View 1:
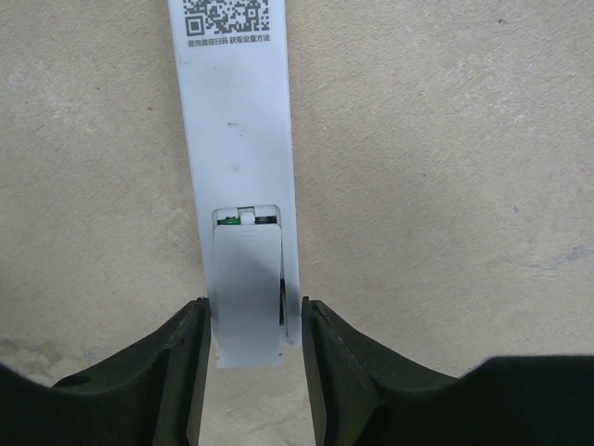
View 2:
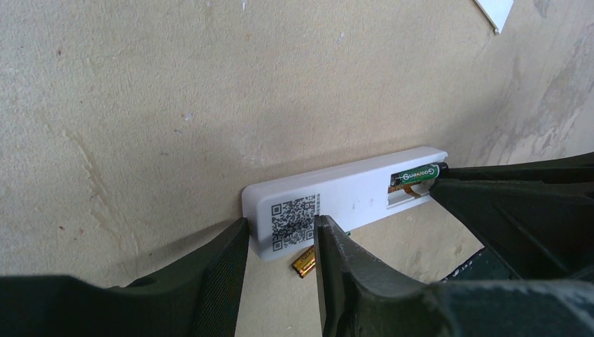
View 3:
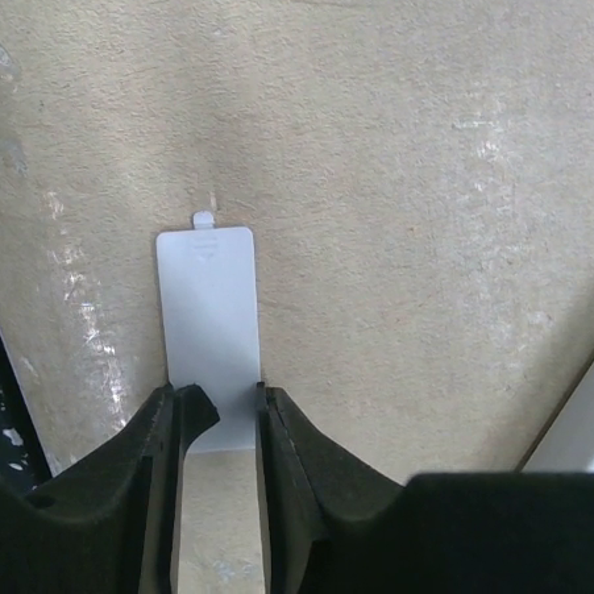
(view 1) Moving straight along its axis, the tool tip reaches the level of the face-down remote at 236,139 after 2.9 cm.
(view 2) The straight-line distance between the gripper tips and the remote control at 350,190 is 4.2 cm.
